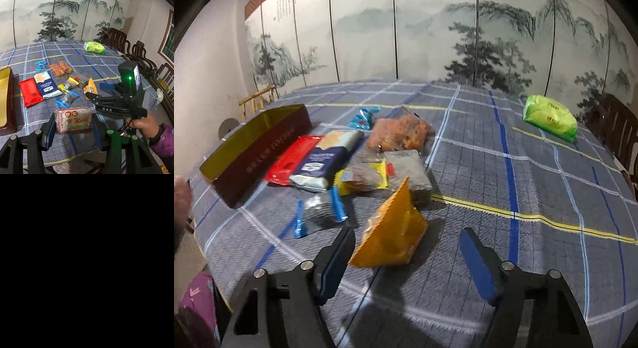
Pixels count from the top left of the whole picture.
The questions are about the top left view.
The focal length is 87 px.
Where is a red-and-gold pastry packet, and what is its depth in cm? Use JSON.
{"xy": [74, 120], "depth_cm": 9.9}
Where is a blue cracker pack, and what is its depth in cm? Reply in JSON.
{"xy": [46, 86], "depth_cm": 26.2}
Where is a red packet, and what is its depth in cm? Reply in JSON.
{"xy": [30, 93], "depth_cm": 23.8}
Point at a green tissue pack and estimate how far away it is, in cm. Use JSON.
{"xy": [94, 47], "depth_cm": 50.8}
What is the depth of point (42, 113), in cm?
21.8
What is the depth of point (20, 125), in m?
0.183
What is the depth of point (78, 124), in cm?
9.8
